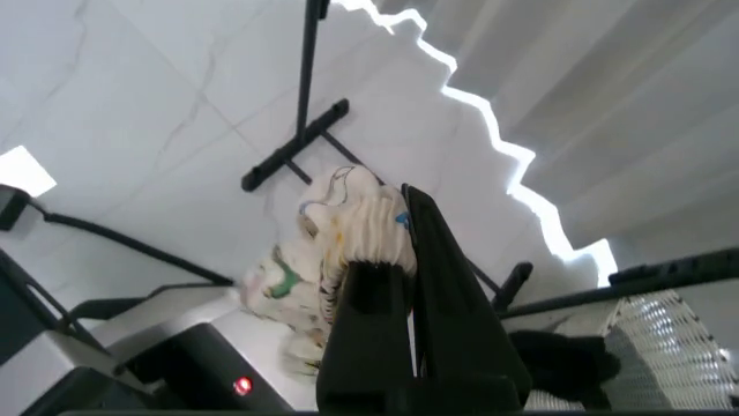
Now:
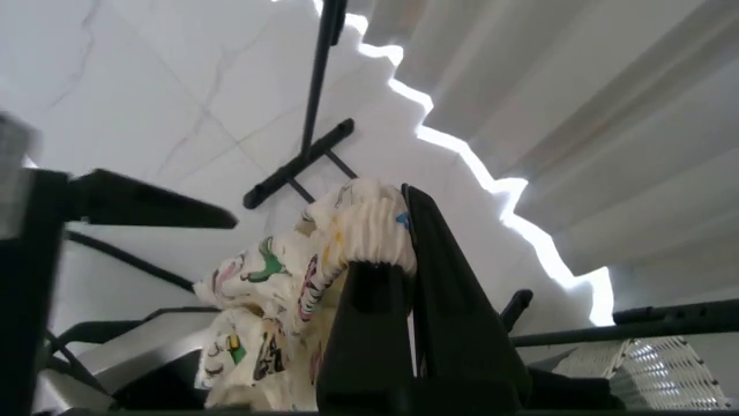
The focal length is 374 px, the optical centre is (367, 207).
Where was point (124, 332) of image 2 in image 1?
[127, 308]
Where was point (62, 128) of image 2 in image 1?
[60, 118]
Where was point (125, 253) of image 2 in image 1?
[127, 238]
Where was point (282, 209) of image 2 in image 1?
[280, 190]
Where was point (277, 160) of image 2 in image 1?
[273, 142]
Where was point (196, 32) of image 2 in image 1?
[188, 19]
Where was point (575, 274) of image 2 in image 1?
[575, 247]
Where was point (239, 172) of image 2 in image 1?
[236, 156]
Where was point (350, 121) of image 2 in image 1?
[345, 102]
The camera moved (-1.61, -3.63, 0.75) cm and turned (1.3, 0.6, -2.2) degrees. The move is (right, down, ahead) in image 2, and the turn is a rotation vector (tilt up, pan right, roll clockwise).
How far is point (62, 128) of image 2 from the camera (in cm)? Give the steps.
Match in image 1: (60, 118)
Lens distortion: small
Corrected for the turn = (60, 118) rotated by (-1.3, -0.6, 2.2) degrees = (59, 114)
Disparity in y = 114 - 128 = -14 px
Pixels from centre = 114 - 207 = -93 px
Depth = (focal length · move down - pixels from centre · move ahead) / disparity = (374 · (-3.63) - (-93) · 0.75) / (-14) = (-1357.62 - (-69.75)) / (-14) = -1287.87 / (-14) = 92.0 cm
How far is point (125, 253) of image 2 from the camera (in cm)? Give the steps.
Match in image 1: (127, 238)
Lens distortion: small
Corrected for the turn = (127, 238) rotated by (-1.3, -0.6, 2.2) degrees = (120, 237)
Disparity in y = 237 - 253 = -16 px
Pixels from centre = 237 - 207 = 30 px
Depth = (focal length · move down - pixels from centre · move ahead) / disparity = (374 · (-3.63) - 30 · 0.75) / (-16) = (-1357.62 - 22.5) / (-16) = -1380.12 / (-16) = 86.3 cm
